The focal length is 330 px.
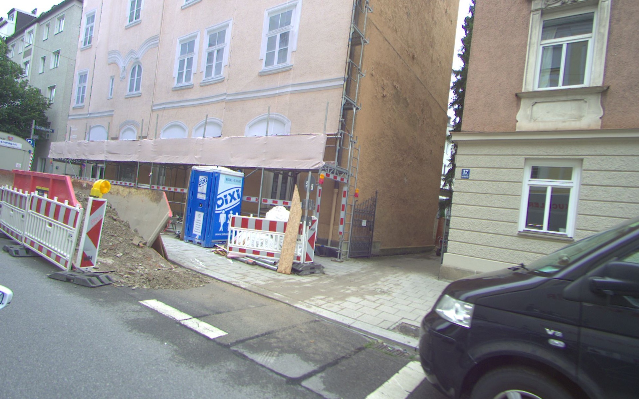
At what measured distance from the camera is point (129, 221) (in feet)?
25.8

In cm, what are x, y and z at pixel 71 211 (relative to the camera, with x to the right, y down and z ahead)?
(-401, 4, 527)

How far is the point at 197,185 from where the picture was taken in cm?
978

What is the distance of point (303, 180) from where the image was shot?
38.3 ft

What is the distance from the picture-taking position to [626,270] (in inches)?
75.2

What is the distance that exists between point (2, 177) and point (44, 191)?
807cm

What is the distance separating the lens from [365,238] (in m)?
11.9

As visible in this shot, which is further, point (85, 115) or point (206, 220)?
point (85, 115)

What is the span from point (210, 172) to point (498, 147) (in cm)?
831

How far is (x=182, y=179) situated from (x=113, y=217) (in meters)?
8.21

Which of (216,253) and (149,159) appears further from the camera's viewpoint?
(149,159)

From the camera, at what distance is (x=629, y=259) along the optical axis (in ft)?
6.60

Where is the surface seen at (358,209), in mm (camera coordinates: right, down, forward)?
(1238, 26, 10836)

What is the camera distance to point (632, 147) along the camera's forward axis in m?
6.96

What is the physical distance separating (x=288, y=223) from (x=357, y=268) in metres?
2.49

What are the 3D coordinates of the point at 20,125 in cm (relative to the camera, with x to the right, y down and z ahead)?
(-2212, -589, 2420)

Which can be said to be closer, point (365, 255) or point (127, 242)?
point (127, 242)

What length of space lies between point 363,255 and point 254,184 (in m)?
5.08

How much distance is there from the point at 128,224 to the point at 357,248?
6.89 meters

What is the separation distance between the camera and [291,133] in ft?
33.9

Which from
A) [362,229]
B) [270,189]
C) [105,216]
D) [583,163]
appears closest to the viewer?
[105,216]

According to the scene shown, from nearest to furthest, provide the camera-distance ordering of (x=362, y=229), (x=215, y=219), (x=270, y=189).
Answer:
(x=215, y=219) → (x=362, y=229) → (x=270, y=189)

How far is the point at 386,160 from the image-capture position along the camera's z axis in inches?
505
